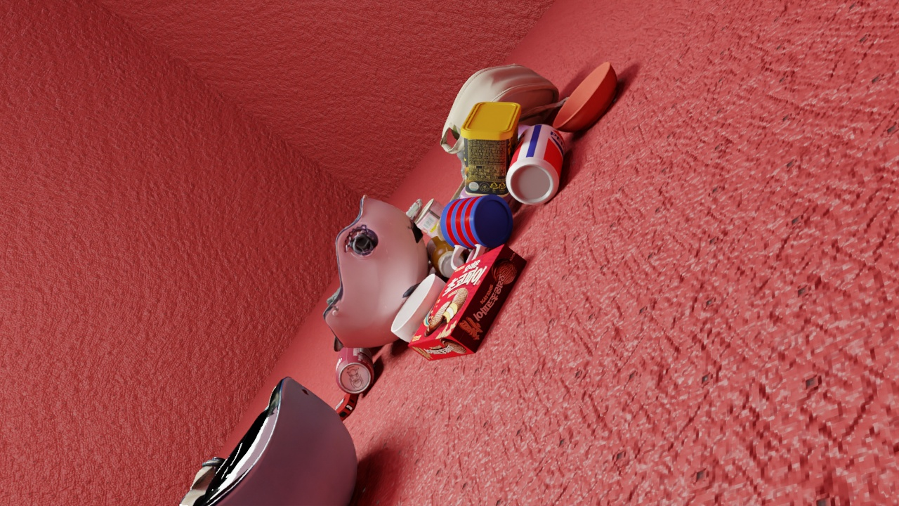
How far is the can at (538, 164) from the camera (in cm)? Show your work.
Endpoints: (542, 124), (528, 204)
True size ~ 11.4 cm
Apparent size = sqrt((542 - 528)**2 + (204 - 124)**2) = 81 px
Focal length ~ 640 px
Distance = focal length * true size / apparent size = 640 * 11.4 / 81 = 90.1 cm
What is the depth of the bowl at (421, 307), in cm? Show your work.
Endpoints: (436, 275), (397, 336)
True size ~ 10.6 cm
Apparent size = sqrt((436 - 397)**2 + (336 - 275)**2) = 72 px
Distance = focal length * true size / apparent size = 640 * 10.6 / 72 = 94.2 cm
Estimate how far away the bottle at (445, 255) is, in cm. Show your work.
Endpoints: (426, 245), (465, 261)
True size ~ 6.9 cm
Apparent size = sqrt((465 - 426)**2 + (261 - 245)**2) = 42 px
Distance = focal length * true size / apparent size = 640 * 6.9 / 42 = 105.1 cm
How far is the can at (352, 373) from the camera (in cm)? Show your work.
Endpoints: (354, 348), (354, 394)
True size ~ 8.0 cm
Apparent size = 394 - 348 = 46 px
Distance = focal length * true size / apparent size = 640 * 8.0 / 46 = 111.3 cm
